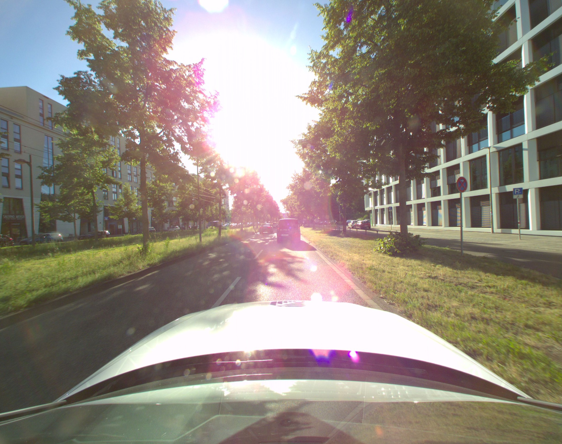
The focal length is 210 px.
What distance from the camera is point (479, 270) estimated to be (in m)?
5.57

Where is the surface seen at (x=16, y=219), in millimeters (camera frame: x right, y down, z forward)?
(-41208, -402, 33918)

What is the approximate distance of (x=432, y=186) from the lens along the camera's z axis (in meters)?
24.9

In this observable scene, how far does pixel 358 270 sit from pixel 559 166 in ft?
58.5

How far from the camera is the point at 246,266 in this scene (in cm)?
747

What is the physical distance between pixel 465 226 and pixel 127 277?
26.3m

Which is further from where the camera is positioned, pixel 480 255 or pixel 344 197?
pixel 344 197

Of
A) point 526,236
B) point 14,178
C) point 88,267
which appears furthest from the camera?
point 14,178

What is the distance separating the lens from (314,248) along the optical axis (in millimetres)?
12131

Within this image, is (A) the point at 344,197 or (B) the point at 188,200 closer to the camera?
(A) the point at 344,197

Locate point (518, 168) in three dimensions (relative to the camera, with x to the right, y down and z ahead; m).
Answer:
(17.97, -3.99, 15.66)

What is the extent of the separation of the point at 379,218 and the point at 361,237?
85.7 ft

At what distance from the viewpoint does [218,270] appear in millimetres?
6852

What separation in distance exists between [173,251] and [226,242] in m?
7.07

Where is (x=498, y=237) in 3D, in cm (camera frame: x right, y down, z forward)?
(1493, 106, 1428)

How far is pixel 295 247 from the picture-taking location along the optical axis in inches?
498

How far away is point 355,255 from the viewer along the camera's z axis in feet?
27.6

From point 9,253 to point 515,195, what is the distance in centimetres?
3026

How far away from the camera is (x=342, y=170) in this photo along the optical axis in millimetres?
15347

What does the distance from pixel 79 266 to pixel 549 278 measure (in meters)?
12.5

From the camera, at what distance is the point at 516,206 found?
15.8m

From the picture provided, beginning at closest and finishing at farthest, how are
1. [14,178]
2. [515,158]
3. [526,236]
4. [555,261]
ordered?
1. [555,261]
2. [526,236]
3. [515,158]
4. [14,178]

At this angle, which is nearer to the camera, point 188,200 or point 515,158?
point 515,158
